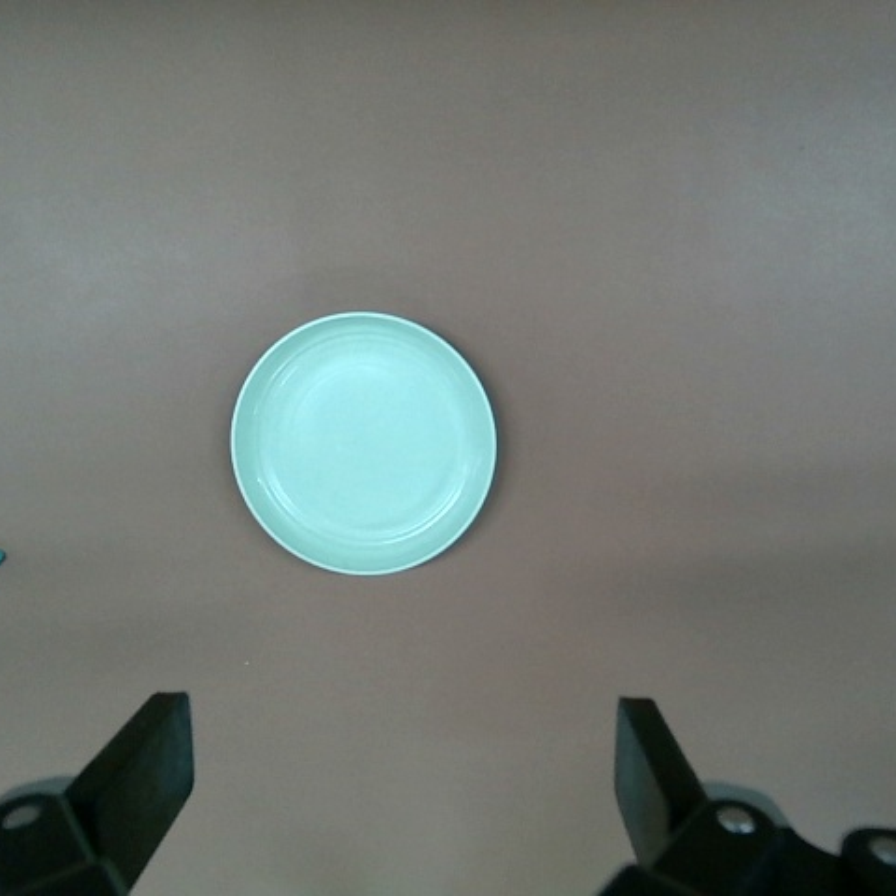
### Is the green plate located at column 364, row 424 positioned to the left or right of the gripper in this frame? Use a full sentence.
The green plate lies to the gripper's left.

### Tool tip moves 20 cm along its heading. Still short of the green plate afterwards? (yes/no)
yes

